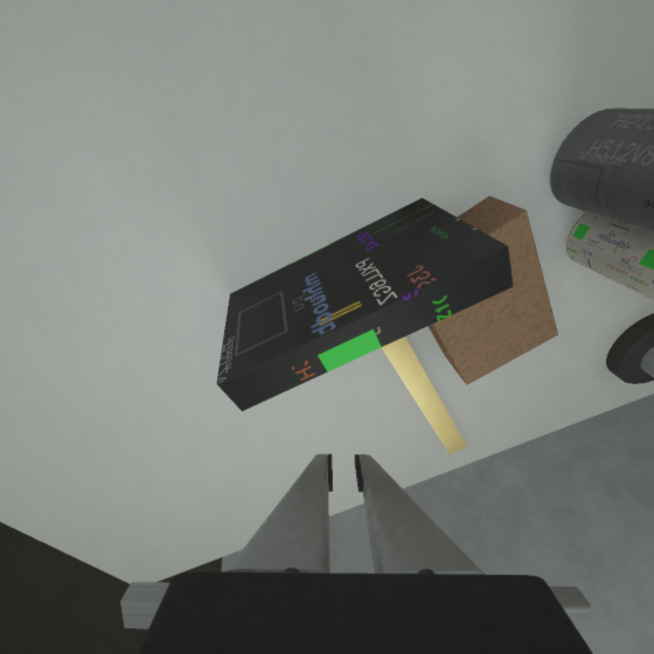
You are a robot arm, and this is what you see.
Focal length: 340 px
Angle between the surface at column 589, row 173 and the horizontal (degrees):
90
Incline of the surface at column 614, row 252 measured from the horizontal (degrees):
90
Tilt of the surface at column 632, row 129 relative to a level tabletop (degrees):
90
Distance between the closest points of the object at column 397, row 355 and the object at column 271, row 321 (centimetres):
6
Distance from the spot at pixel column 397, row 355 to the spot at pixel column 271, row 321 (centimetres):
16
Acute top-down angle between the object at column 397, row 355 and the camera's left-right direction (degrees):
60
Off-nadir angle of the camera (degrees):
34
